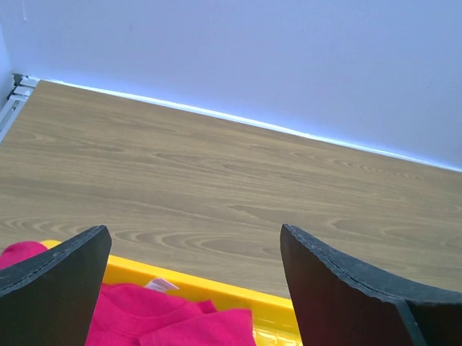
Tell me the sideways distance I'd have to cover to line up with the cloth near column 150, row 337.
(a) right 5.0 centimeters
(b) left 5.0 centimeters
b
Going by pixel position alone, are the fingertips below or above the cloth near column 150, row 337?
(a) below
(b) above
b
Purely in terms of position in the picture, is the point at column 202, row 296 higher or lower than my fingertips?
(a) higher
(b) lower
b
